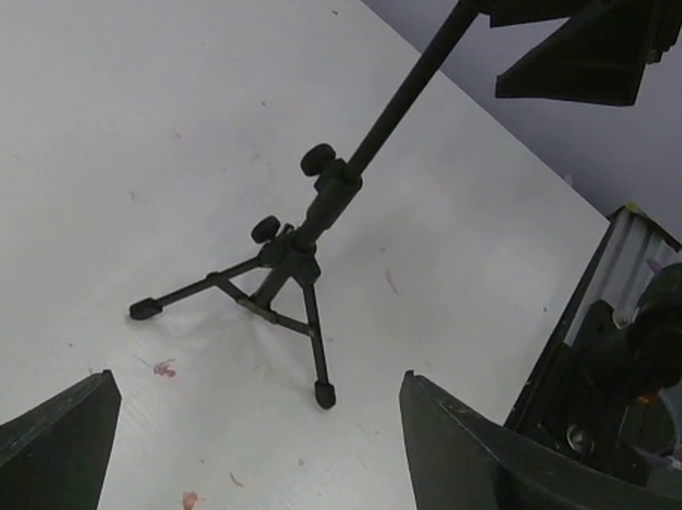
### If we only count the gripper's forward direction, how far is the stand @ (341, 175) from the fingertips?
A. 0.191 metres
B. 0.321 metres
A. 0.191 metres

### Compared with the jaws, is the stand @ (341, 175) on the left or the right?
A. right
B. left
A. right

